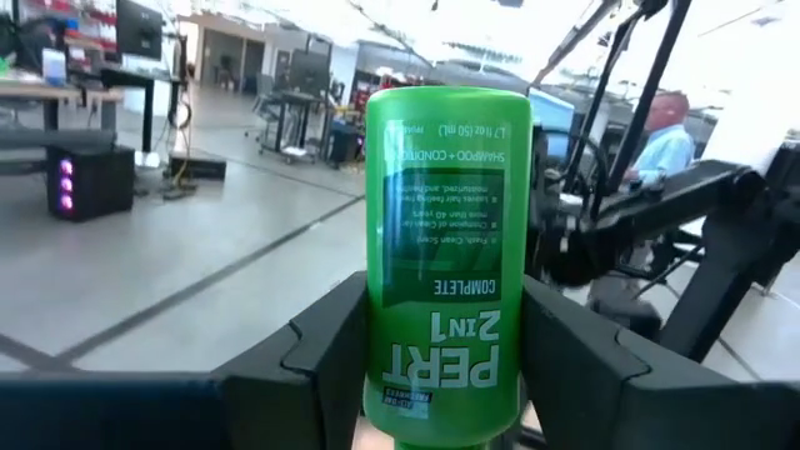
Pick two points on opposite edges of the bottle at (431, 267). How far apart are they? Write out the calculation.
True size ≈ 3.5 cm
Endpoints: (367, 267), (522, 268)
Apparent size = sqrt((522 - 367)^2 + (268 - 267)^2) = 155 px
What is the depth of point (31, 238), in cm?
249.9
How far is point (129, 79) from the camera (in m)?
3.432
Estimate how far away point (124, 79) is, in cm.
338.4
